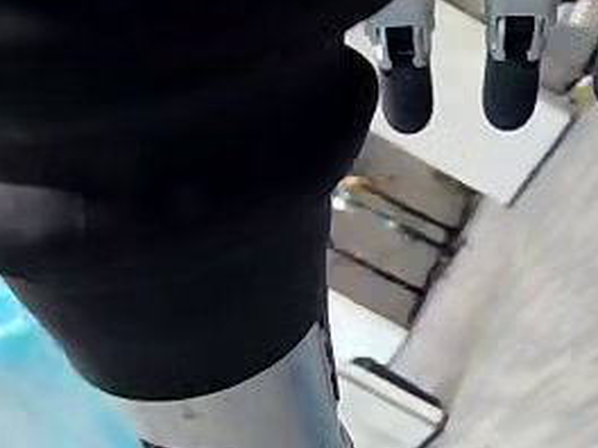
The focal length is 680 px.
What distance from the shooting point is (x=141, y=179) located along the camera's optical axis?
0.211 feet

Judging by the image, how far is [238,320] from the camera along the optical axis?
0.370 ft

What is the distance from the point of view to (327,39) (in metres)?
0.06

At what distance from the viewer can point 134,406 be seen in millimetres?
142

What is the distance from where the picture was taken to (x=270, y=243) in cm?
8.0

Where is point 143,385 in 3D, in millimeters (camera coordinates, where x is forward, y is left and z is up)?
(133, 28, -30)

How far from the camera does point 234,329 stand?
0.12m

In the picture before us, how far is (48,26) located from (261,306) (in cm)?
7.0

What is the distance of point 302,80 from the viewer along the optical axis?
2.47 inches

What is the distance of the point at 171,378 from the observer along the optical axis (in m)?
0.13

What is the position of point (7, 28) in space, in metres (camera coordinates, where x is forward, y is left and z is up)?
(0.051, 0.019, 0.013)

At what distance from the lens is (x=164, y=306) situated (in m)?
0.08

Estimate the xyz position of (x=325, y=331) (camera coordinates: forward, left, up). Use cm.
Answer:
(15.8, -0.6, -2.5)
